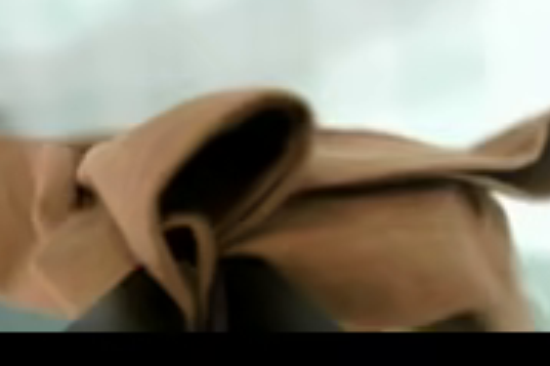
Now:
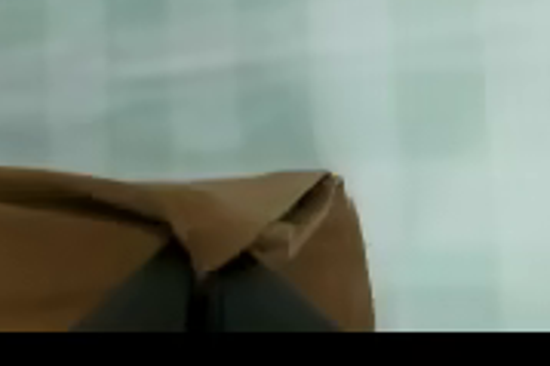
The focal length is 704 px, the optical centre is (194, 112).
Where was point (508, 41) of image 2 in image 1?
out of view
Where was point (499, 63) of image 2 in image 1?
out of view
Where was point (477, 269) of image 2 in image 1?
out of view
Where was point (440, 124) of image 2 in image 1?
out of view
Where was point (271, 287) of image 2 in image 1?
on the gripper
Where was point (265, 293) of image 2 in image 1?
on the gripper
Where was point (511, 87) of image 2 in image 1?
out of view
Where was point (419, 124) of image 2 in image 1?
out of view
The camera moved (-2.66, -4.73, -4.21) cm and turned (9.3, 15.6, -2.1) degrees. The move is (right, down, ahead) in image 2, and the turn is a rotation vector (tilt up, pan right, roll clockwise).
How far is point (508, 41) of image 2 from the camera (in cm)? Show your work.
Match in image 1: out of view, so can't triangulate
Depth by eye ≈ 32.0 cm
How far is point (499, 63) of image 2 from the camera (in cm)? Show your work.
Match in image 1: out of view, so can't triangulate
Depth by eye ≈ 32.2 cm
